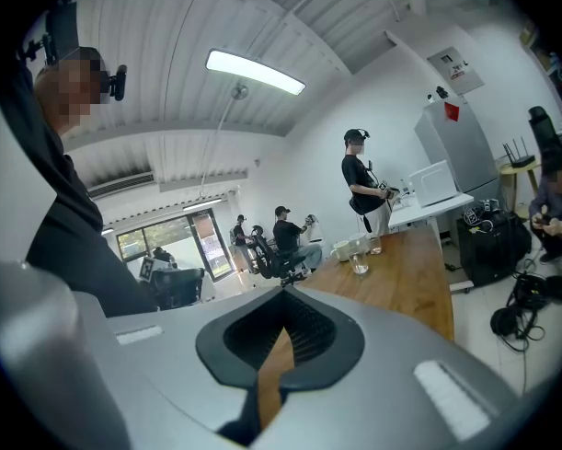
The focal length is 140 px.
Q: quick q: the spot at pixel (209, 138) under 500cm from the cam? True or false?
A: true
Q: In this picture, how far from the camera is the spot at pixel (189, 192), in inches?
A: approx. 144.0in
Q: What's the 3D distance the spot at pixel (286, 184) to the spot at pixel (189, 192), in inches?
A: approx. 115.2in
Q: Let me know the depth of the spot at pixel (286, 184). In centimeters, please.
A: approx. 300.2cm
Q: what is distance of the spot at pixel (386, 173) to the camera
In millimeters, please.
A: approx. 1563mm
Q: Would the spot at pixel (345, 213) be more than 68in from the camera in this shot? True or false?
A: true
